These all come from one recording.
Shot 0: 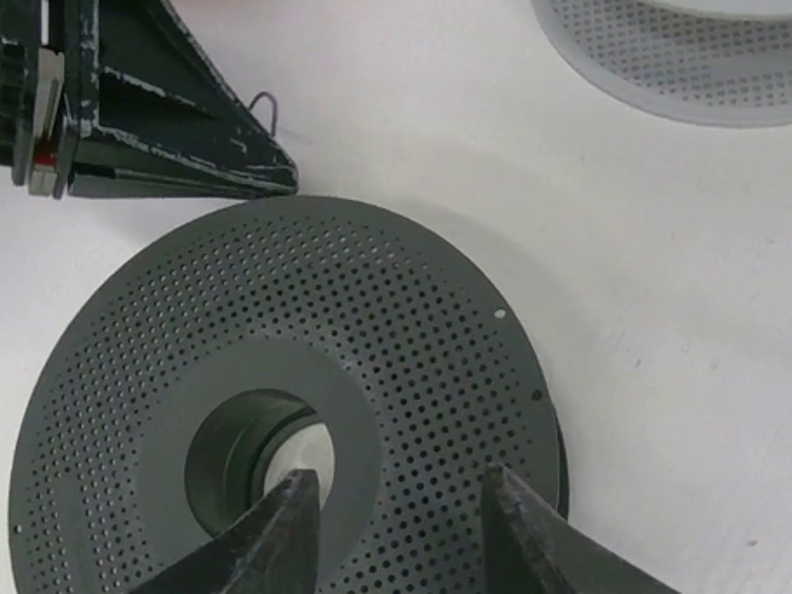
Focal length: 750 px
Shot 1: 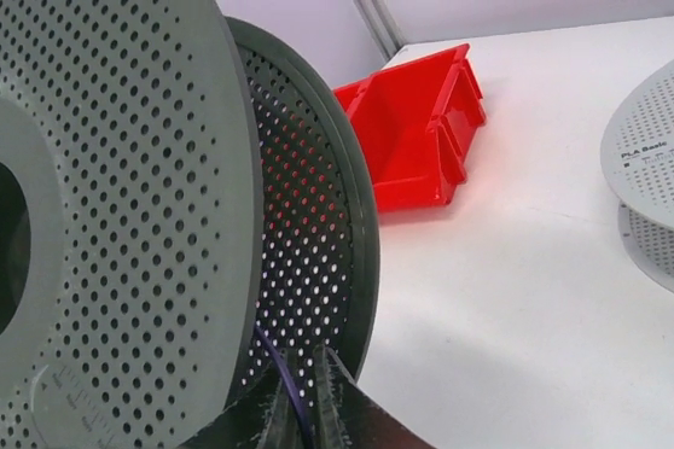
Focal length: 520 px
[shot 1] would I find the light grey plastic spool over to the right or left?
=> left
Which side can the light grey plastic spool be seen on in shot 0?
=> right
